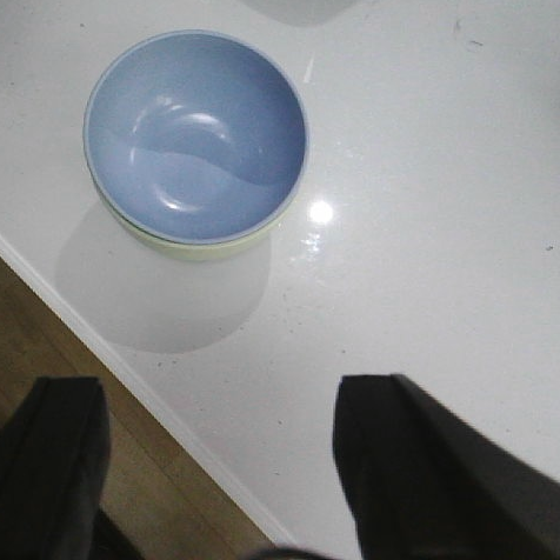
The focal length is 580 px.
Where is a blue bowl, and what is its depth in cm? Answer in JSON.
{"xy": [194, 127], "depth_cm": 39.6}
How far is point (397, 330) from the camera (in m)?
0.37
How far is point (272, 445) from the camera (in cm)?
34.1
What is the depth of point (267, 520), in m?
0.33
